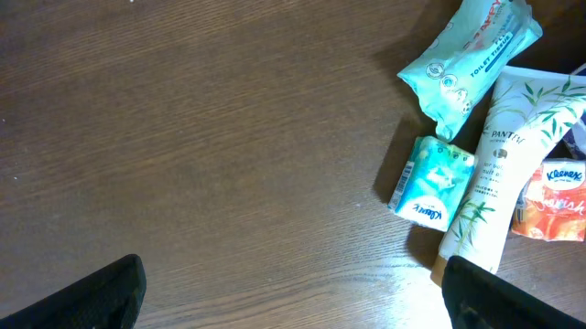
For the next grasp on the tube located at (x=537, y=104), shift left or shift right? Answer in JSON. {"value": "right"}
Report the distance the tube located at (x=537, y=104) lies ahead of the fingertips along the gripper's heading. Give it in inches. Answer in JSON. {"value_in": 6.8}
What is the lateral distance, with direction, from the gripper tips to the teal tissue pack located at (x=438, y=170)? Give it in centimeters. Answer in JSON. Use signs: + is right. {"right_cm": 12.9}
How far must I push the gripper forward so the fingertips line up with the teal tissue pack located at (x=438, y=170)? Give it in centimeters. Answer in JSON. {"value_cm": 16.3}
